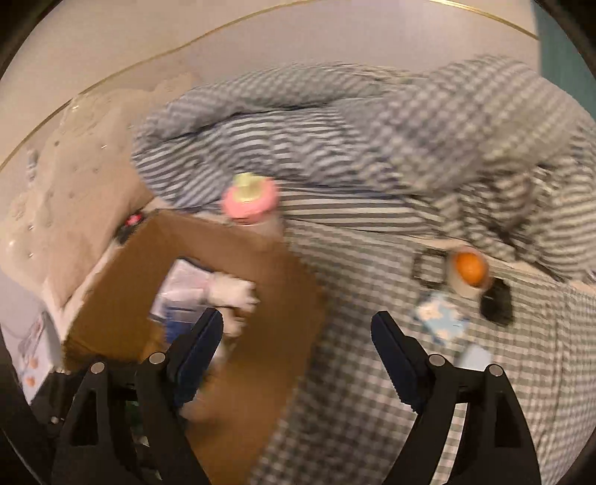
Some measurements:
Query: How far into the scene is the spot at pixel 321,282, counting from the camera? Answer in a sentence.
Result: The camera is separated from the spot at pixel 321,282 by 35 cm.
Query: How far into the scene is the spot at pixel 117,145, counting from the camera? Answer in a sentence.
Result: The camera is separated from the spot at pixel 117,145 by 81 cm.
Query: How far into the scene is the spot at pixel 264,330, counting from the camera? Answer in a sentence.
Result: The camera is separated from the spot at pixel 264,330 by 18 cm.
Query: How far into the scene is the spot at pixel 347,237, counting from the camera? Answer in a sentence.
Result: The camera is separated from the spot at pixel 347,237 by 40 cm.
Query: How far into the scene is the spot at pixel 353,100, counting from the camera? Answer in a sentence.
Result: The camera is separated from the spot at pixel 353,100 by 31 cm.
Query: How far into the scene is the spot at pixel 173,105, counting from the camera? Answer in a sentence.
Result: The camera is separated from the spot at pixel 173,105 by 35 cm.
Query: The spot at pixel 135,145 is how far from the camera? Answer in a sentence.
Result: The distance from the camera to the spot at pixel 135,145 is 37 cm.
